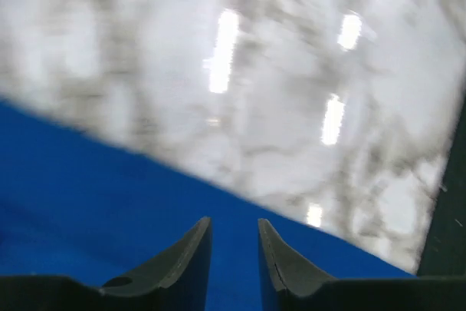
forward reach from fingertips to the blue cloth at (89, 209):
7 cm.
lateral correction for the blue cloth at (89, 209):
Left.
